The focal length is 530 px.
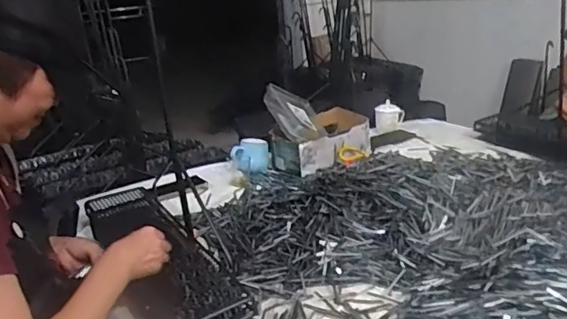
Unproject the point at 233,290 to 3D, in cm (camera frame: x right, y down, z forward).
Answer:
(-7.9, 20.6, 83.1)

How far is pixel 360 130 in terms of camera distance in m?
1.505

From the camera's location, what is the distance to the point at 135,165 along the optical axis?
5.243ft

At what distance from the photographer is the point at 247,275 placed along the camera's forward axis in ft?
3.212

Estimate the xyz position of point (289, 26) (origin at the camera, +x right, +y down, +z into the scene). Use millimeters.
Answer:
(33, -706, 2818)

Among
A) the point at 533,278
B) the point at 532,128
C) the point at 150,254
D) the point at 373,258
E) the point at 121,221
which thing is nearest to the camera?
the point at 533,278

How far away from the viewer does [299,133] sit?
1429mm

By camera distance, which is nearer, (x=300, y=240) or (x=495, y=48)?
(x=300, y=240)

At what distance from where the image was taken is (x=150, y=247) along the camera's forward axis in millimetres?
820

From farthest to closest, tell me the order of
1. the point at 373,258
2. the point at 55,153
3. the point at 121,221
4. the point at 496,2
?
1. the point at 496,2
2. the point at 55,153
3. the point at 121,221
4. the point at 373,258

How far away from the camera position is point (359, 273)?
0.951 meters

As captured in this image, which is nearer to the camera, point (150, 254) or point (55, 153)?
point (150, 254)

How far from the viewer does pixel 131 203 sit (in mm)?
1237

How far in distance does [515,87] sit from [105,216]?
1.957m

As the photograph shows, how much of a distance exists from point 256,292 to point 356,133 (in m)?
0.688

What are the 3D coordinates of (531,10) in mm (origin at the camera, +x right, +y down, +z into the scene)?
(1064, -641, 2273)

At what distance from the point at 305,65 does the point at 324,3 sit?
346 mm

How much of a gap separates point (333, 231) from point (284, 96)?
55.1 cm

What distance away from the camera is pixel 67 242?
958 mm

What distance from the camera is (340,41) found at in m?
1.681

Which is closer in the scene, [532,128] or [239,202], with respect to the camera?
[239,202]

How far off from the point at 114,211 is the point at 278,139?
1.643 ft

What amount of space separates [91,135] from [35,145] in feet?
0.574
